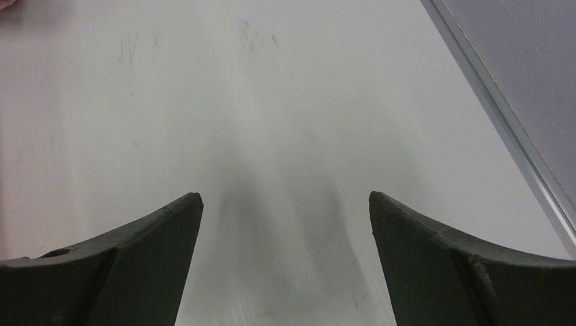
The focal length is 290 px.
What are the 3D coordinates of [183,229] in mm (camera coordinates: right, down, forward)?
(-43, 28, 123)

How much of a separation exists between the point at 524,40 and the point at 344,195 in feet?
0.79

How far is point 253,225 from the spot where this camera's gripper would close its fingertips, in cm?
4.4

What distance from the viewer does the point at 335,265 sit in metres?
0.18

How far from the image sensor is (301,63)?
23.2 centimetres

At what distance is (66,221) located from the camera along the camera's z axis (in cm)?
17.0

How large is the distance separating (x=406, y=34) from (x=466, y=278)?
0.24m

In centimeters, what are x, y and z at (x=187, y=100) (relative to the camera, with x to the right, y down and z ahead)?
(-7.0, -4.5, 20.8)

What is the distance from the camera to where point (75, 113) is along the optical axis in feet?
0.64

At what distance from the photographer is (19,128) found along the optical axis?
0.19 metres

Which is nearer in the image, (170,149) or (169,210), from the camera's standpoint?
(169,210)

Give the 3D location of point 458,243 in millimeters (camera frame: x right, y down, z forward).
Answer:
(48, 22, 82)

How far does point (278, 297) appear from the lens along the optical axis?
170mm

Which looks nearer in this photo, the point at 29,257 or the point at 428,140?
the point at 29,257

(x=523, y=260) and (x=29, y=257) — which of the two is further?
(x=29, y=257)

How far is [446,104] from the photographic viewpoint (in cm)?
23.6

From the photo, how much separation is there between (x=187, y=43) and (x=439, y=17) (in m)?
0.25

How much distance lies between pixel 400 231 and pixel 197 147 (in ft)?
0.46

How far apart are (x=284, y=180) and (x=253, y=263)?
0.181ft

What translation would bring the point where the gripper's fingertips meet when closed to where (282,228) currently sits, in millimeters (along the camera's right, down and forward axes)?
(-1, 24, 35)

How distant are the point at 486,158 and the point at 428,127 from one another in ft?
0.16

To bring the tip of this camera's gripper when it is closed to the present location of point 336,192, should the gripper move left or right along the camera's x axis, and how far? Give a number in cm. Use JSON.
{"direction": "right", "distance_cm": 3.5}

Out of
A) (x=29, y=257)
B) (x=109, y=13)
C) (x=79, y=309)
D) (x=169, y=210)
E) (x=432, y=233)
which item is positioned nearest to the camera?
(x=79, y=309)

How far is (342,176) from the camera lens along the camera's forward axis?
0.20 metres

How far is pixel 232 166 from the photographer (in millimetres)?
194

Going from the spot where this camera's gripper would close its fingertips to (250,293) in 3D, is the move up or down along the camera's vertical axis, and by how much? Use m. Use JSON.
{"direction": "down", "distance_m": 0.058}

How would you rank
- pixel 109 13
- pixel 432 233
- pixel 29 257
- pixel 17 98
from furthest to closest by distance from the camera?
pixel 109 13
pixel 17 98
pixel 29 257
pixel 432 233
